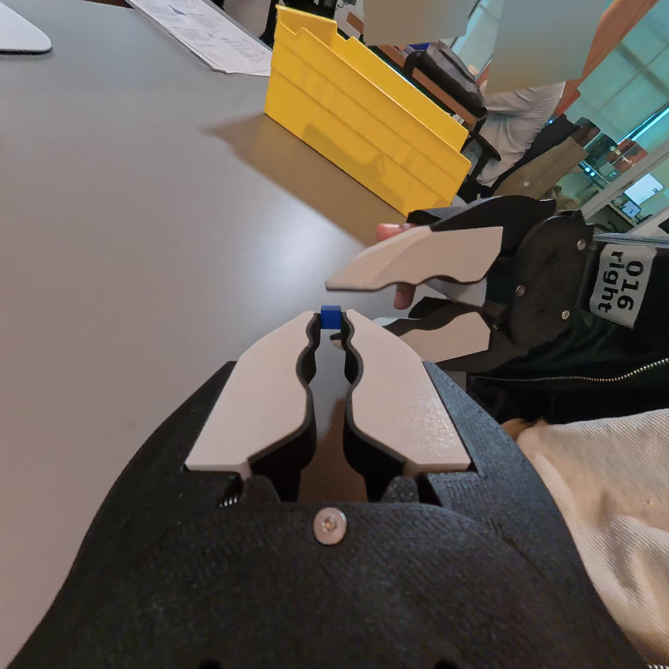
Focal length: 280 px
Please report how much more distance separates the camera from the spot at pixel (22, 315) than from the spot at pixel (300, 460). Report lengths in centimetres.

around 6.4 cm

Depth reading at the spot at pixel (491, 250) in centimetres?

around 14.3 cm

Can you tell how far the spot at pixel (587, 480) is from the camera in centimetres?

around 23.9 cm

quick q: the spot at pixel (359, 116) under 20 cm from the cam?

no

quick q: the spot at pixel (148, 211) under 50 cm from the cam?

yes

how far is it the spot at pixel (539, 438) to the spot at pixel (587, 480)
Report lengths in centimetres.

around 4.6 cm

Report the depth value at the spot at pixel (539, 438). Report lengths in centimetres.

around 27.7 cm

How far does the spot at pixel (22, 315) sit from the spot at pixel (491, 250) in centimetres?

around 23.6 cm

